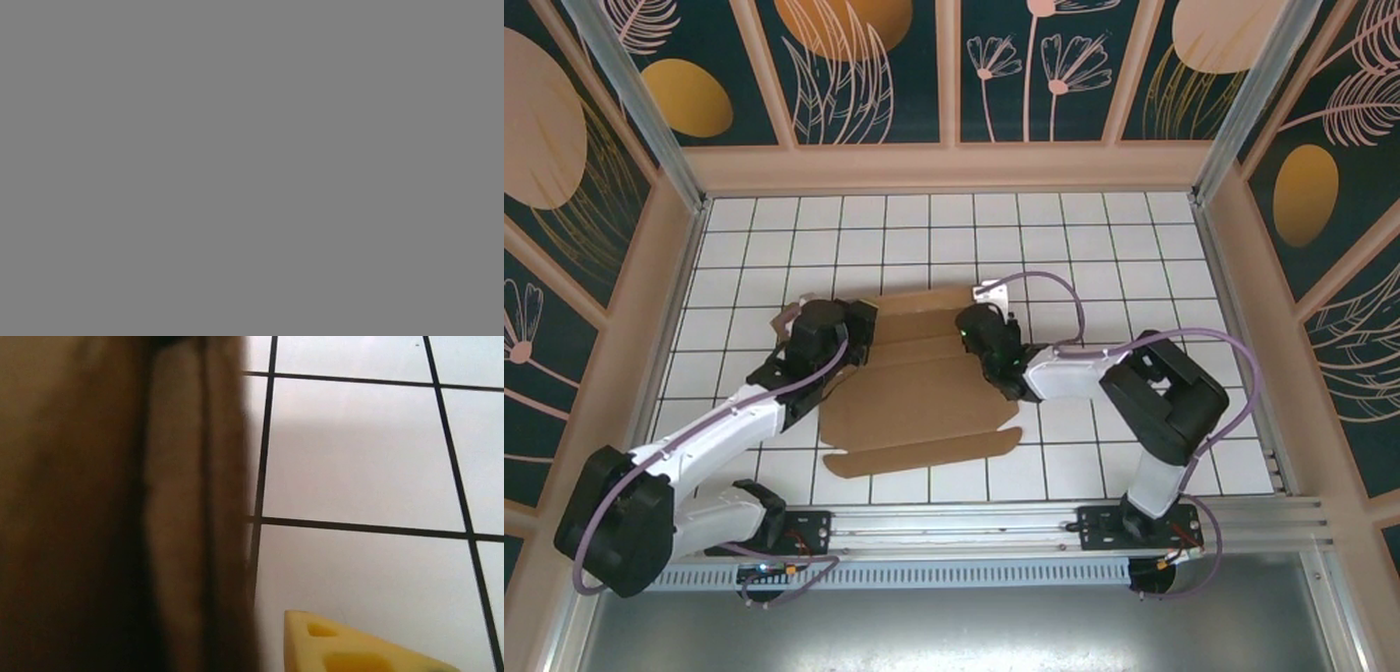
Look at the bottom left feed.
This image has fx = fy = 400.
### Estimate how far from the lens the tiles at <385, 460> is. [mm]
about 210 mm

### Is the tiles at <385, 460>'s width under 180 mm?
yes

